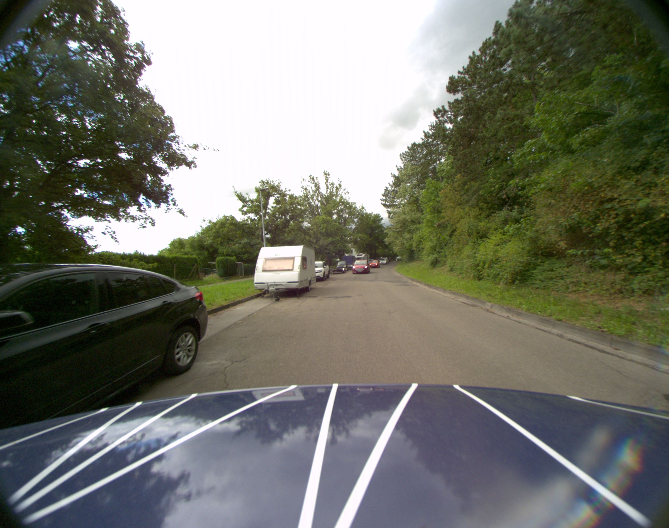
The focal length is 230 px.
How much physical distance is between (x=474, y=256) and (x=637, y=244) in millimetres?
5812

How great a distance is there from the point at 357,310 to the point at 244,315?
12.8 feet

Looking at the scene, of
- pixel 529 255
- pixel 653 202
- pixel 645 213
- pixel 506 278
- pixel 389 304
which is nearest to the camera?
pixel 645 213

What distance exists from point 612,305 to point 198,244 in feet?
127

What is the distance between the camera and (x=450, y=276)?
551 inches

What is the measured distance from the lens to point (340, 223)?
49.3 metres

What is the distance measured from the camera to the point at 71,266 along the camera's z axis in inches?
235

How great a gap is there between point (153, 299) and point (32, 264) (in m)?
5.90

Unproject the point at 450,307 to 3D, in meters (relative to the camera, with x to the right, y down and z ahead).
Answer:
(4.09, 1.45, 8.40)

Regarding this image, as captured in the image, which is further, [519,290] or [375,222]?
[375,222]

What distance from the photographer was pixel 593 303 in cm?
522

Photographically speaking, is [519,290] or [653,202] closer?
[653,202]

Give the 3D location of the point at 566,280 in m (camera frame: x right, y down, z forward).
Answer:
(6.09, 0.38, 6.19)

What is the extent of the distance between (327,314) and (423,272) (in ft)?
43.9

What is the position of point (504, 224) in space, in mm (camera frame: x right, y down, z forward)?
(8970, -2228, 12510)

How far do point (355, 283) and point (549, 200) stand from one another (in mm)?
13645

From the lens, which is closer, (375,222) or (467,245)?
(467,245)

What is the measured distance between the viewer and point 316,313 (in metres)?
7.83

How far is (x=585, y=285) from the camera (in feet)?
18.9

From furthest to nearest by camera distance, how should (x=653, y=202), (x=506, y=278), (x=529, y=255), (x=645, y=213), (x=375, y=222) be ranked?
(x=375, y=222) → (x=506, y=278) → (x=529, y=255) → (x=653, y=202) → (x=645, y=213)

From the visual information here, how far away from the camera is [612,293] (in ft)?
16.8

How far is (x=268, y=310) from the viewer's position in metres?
8.66

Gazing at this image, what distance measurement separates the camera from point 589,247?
600 cm
